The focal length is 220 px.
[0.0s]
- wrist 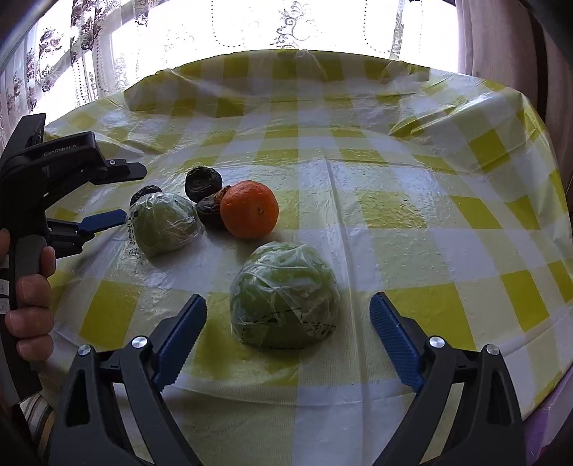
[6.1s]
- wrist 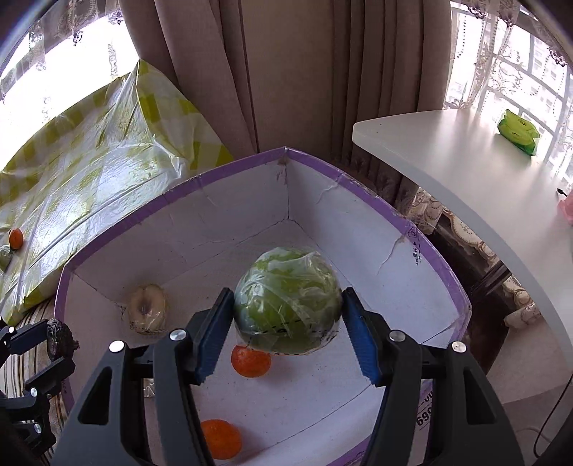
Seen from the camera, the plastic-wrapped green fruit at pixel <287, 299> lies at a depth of 4in.
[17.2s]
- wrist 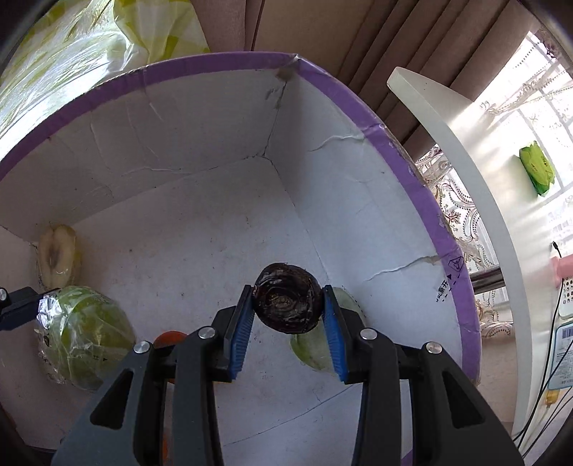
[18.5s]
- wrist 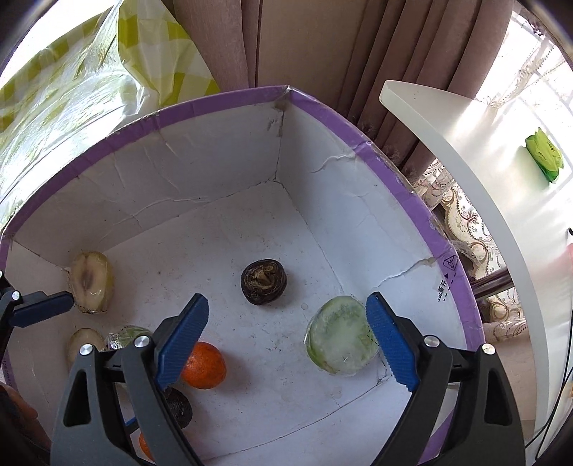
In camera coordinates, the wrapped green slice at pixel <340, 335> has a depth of 6in.
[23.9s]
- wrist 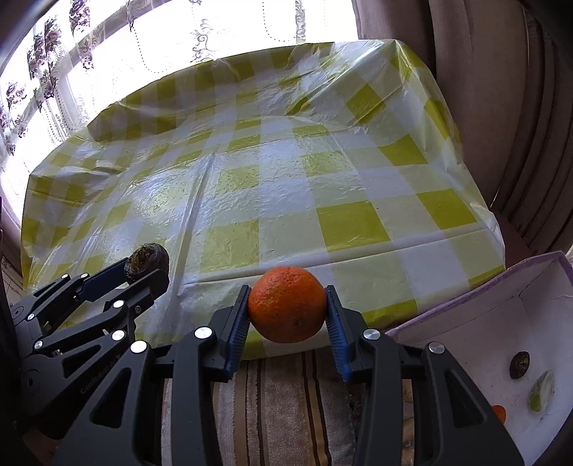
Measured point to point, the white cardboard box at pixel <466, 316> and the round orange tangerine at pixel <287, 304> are 7in apart.
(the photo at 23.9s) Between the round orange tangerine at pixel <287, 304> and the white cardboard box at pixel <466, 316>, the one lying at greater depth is the white cardboard box.
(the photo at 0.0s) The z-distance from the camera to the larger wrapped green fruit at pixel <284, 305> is 4in.
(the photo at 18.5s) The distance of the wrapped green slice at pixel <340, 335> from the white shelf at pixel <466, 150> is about 7in.
